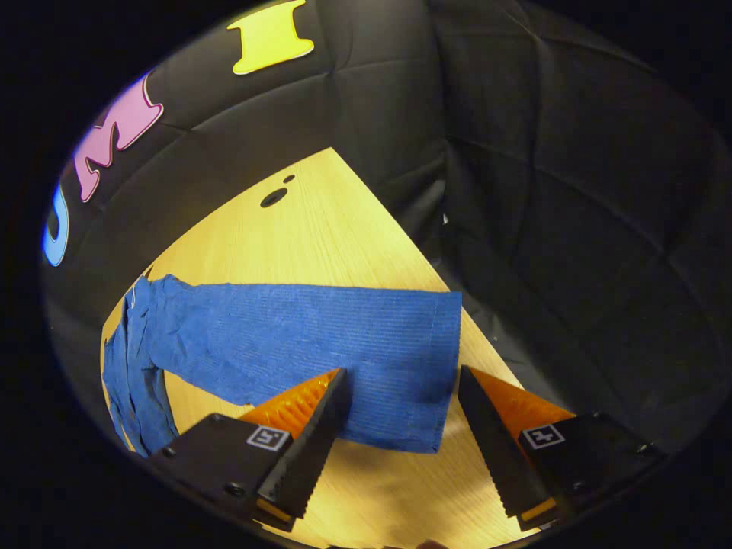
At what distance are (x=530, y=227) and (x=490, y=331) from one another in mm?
554

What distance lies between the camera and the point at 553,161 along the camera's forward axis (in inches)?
12.83

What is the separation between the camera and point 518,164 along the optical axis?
0.417m

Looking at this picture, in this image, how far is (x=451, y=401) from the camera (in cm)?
13.3

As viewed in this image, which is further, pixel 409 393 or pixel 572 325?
pixel 572 325

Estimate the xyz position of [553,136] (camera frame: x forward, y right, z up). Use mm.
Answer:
(287, 338, 306)

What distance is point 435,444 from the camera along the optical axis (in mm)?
113

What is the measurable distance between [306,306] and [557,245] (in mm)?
556

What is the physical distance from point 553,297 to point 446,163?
554 mm

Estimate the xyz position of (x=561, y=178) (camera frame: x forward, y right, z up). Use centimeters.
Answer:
(33.2, 37.6, 22.3)

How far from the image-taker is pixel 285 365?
0.179 meters

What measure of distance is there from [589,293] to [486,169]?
441 millimetres

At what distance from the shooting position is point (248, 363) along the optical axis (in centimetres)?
18.9

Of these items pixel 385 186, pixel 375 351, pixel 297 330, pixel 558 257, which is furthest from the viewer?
pixel 385 186

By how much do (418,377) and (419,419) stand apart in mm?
33

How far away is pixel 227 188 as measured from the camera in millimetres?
487

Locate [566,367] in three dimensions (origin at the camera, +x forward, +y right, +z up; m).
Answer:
(0.559, 0.667, -0.362)

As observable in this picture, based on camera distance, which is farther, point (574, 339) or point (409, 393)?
point (574, 339)

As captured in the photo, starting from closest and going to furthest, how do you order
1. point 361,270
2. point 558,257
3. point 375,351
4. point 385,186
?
point 375,351, point 361,270, point 558,257, point 385,186

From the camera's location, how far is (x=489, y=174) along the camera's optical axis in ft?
1.718

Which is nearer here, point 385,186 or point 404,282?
point 404,282

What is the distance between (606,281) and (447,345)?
0.495 m

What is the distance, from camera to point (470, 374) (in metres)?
0.120
